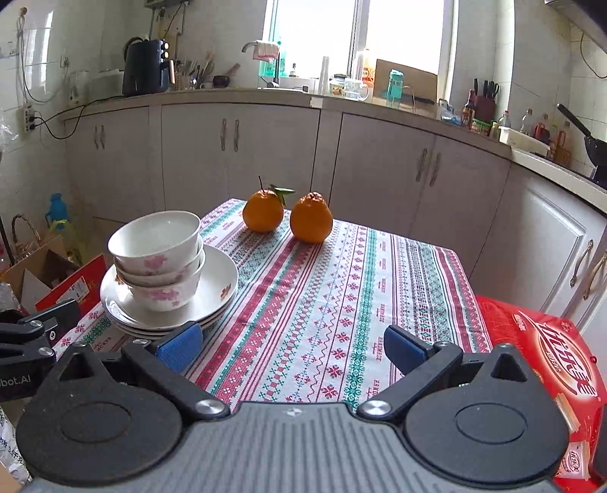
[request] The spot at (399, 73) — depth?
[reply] 105.4 centimetres
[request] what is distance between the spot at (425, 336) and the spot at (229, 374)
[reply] 26.1 centimetres
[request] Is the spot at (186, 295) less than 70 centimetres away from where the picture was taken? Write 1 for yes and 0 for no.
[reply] 1
